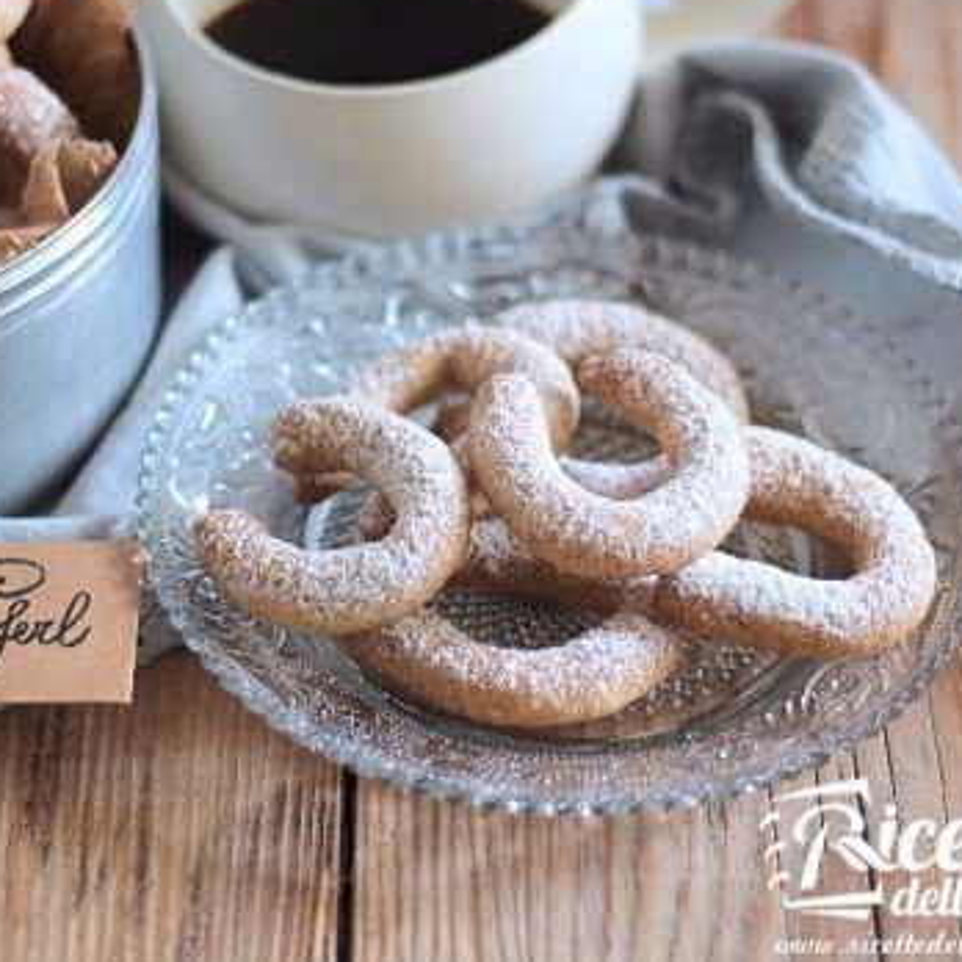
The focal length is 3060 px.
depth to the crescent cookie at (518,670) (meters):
0.51
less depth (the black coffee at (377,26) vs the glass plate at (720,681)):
glass plate
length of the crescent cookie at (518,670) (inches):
2
